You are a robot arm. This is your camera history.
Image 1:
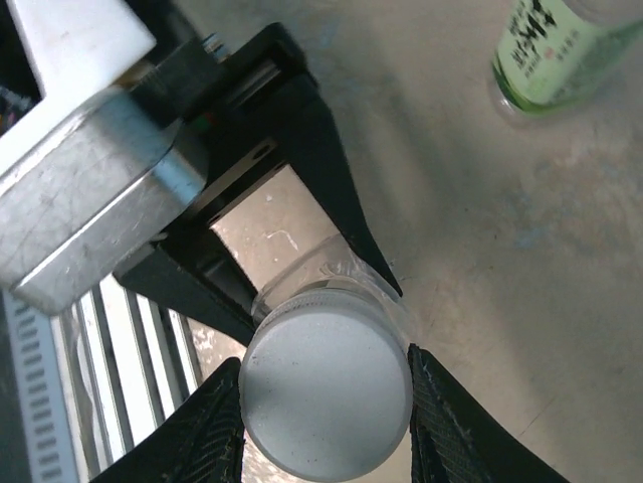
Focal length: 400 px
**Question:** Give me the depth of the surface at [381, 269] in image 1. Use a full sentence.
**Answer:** The depth of the surface at [381, 269] in image 1 is 14.7 centimeters.

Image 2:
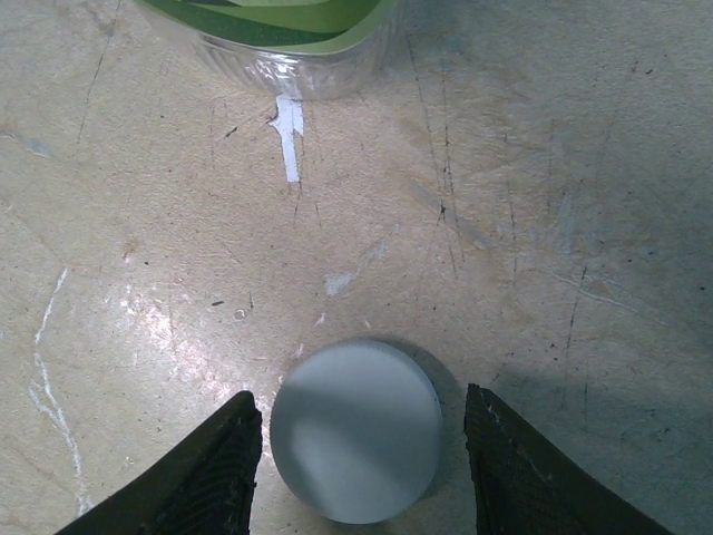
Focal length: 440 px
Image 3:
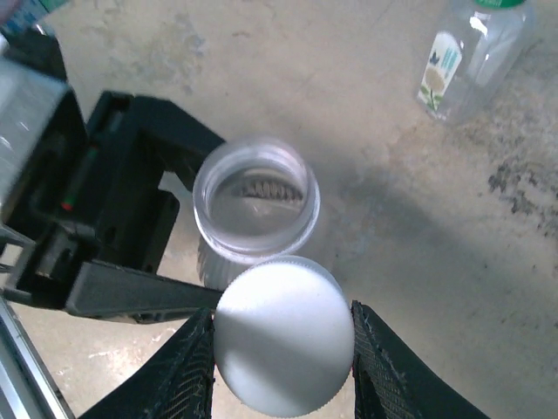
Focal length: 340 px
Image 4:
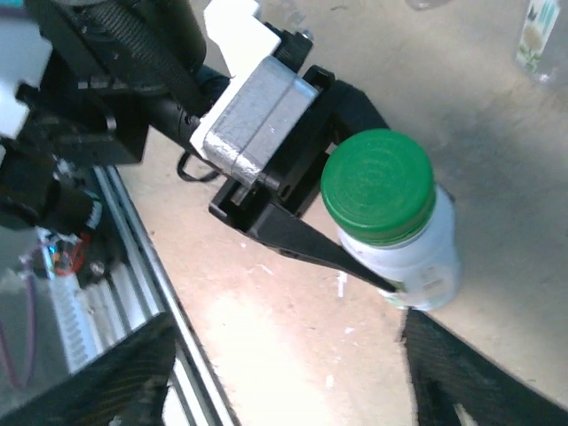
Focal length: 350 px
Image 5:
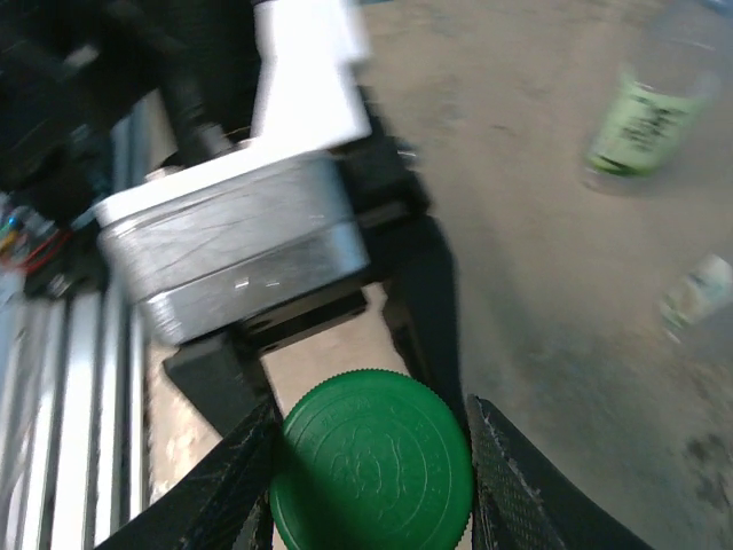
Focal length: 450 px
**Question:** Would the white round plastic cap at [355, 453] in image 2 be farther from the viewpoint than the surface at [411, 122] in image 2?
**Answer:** No.

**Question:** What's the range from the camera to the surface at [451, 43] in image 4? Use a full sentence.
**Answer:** Along the camera's viewing axis, the surface at [451, 43] in image 4 is 36.9 centimeters out.

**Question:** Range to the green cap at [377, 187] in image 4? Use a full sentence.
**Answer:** Along the camera's viewing axis, the green cap at [377, 187] in image 4 is 11.7 centimeters out.

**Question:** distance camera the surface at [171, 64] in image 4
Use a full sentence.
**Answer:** The camera is separated from the surface at [171, 64] in image 4 by 17.6 centimeters.

